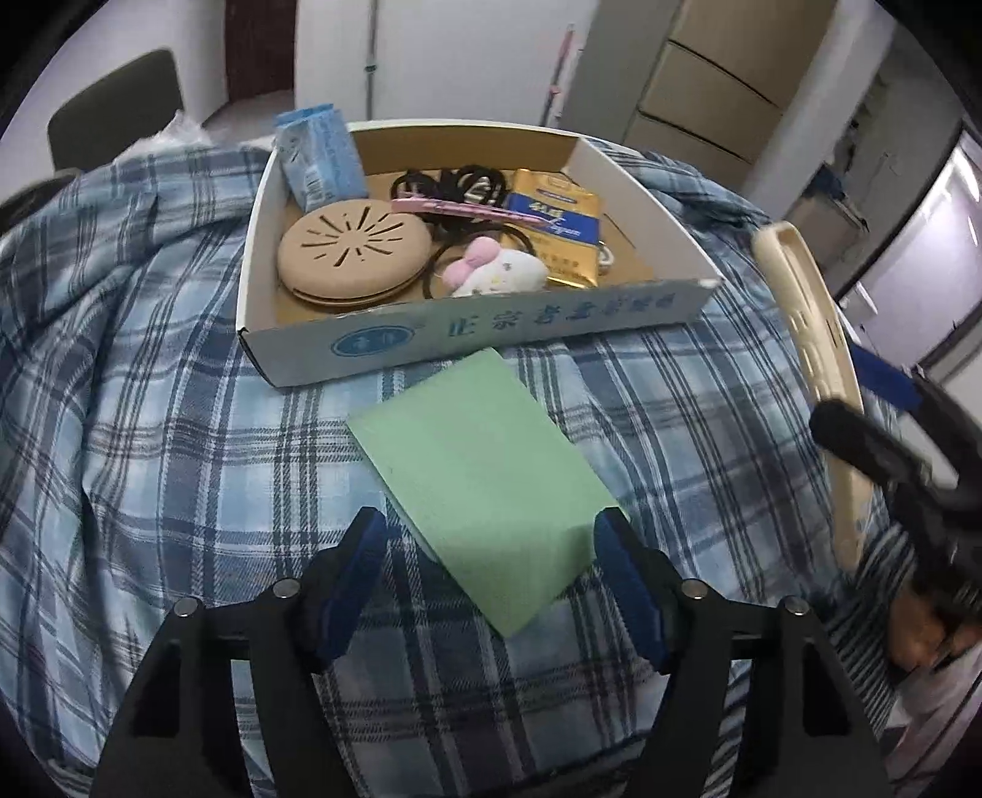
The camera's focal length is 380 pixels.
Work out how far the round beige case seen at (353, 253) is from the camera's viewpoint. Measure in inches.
Approximately 6.4in.
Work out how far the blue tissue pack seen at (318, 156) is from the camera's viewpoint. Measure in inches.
Approximately 6.4in.
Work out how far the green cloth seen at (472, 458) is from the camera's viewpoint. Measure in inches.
Approximately 5.4in.
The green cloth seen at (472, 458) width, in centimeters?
Approximately 9.4cm.
